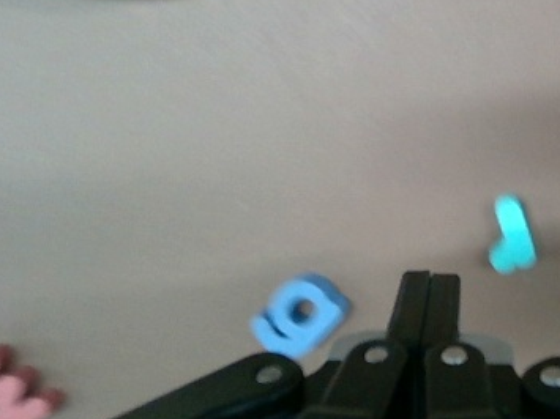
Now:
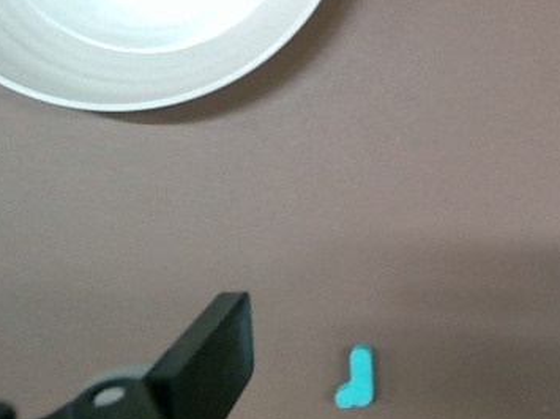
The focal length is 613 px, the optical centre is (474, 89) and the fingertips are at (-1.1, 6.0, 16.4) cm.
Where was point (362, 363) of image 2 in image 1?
[512, 215]
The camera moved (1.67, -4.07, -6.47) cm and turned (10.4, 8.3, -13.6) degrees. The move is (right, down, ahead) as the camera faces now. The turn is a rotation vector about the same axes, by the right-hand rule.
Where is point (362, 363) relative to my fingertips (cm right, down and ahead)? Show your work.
Match in image 1: (512, 215)
Lens distortion: small, but the parallax is too slight for a reliable depth
Estimated depth ≈ 27.9 cm
Right of the camera = (x - centre x) · depth / focal length = (362 - 474) · 27.9 / 613 = -5.1 cm
Down from the camera = (y - centre y) · depth / focal length = (363 - 89) · 27.9 / 613 = 12.5 cm
From the fingertips = (right, down, depth) - fingertips = (-5.1, 12.5, 27.9) - (-1.1, 6.0, 16.4) = (-4.0, 6.5, 11.5) cm
Between the fingers? no
